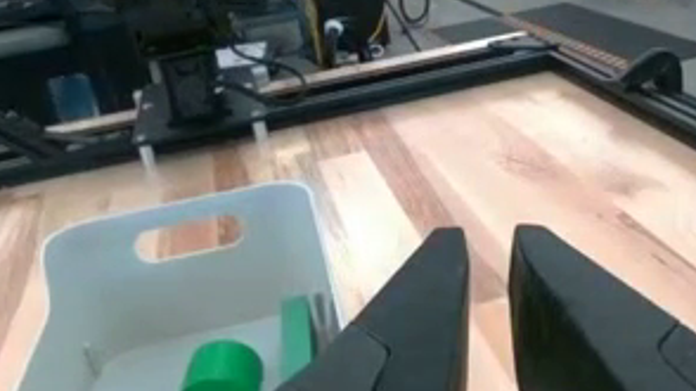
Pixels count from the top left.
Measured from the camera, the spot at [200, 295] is 0.437 metres away.
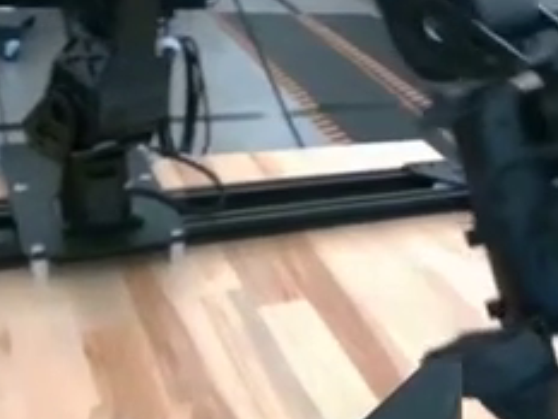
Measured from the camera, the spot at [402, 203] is 0.789 metres away.
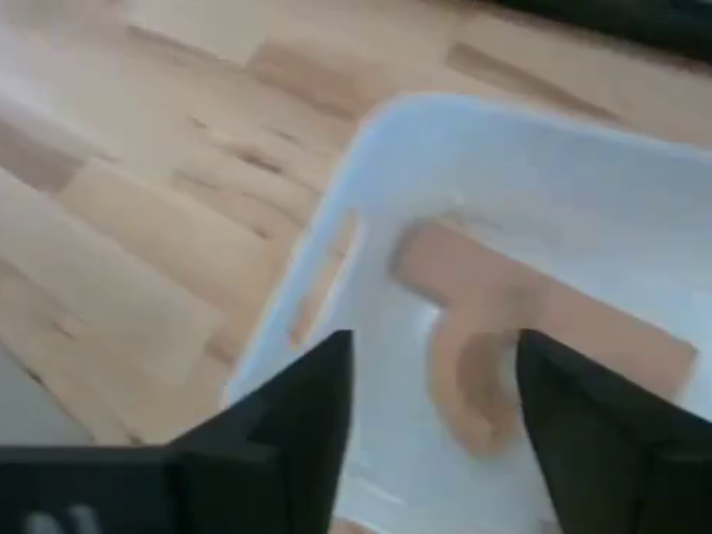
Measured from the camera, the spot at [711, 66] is 0.219 metres away.
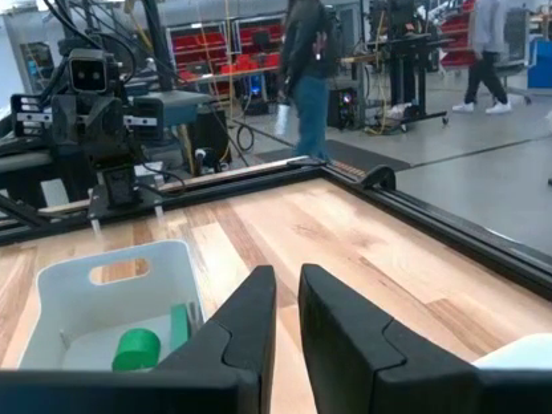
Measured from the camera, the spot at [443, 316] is 0.390 metres away.
